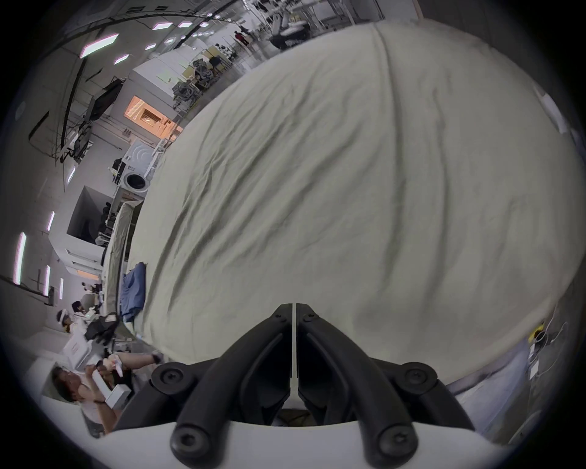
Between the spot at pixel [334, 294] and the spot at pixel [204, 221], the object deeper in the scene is the spot at pixel [204, 221].
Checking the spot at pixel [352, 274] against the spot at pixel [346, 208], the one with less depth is the spot at pixel [352, 274].
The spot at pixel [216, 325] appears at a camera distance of 206 millimeters.
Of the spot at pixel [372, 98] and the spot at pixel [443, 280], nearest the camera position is the spot at pixel [443, 280].
